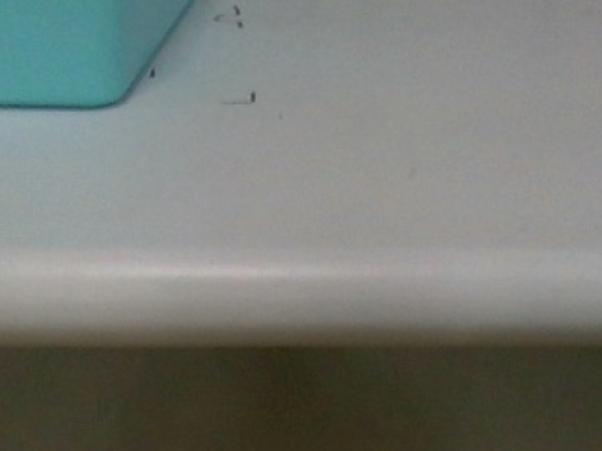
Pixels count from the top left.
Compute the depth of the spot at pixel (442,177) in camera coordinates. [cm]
approx. 28.2 centimeters
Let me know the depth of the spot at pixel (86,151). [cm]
approx. 28.0 centimeters
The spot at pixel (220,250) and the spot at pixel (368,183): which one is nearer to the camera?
the spot at pixel (220,250)
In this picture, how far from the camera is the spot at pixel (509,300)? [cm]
approx. 21.9 centimeters
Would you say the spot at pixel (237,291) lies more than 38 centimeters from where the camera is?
no
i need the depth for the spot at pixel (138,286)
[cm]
approx. 20.9 centimeters
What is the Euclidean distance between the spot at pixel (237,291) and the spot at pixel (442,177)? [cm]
approx. 10.5 centimeters
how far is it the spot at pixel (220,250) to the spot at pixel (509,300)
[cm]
approx. 8.6 centimeters
